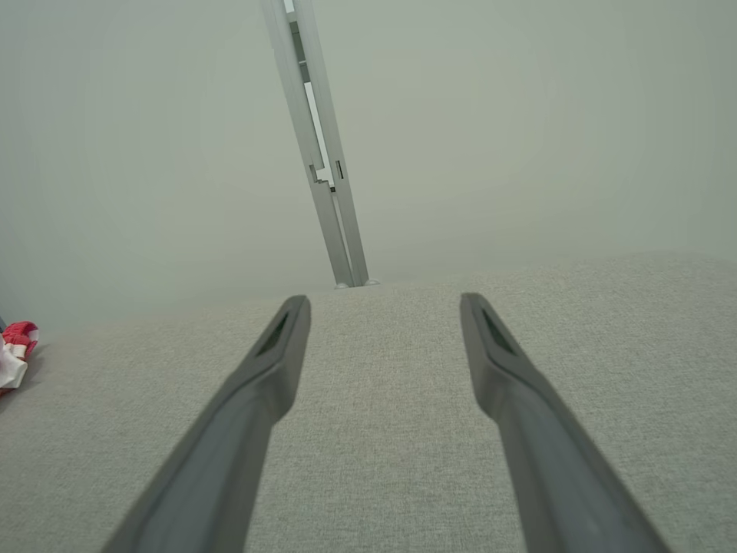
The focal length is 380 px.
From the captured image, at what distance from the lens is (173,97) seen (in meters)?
0.72

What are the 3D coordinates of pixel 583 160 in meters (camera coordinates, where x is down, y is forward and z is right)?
(-0.210, 0.676, 0.388)

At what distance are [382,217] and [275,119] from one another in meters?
0.28

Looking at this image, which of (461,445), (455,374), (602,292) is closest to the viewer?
(461,445)

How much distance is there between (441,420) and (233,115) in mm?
683

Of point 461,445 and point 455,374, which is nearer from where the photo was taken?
point 461,445

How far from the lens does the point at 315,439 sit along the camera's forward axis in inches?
11.10

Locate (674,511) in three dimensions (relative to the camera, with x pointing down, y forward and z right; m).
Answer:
(0.126, 0.196, 0.164)

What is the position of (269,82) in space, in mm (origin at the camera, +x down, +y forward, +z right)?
(-355, 691, -180)

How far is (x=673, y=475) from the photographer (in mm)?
211

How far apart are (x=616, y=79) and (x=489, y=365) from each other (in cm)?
74.2

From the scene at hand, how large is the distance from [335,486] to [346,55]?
662 millimetres

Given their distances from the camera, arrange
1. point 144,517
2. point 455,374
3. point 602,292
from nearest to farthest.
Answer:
point 144,517 < point 455,374 < point 602,292

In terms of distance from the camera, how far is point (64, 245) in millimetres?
897

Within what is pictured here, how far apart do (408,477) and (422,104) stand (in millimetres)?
615

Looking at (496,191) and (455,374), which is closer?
(455,374)

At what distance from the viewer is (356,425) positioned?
0.29 meters

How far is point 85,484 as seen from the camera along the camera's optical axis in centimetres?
28.8

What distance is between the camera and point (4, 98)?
2.496 feet

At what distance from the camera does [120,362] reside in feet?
1.46

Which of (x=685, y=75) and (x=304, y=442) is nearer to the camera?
(x=304, y=442)

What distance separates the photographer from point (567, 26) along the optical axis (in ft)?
1.95

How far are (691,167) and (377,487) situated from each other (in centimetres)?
78.1
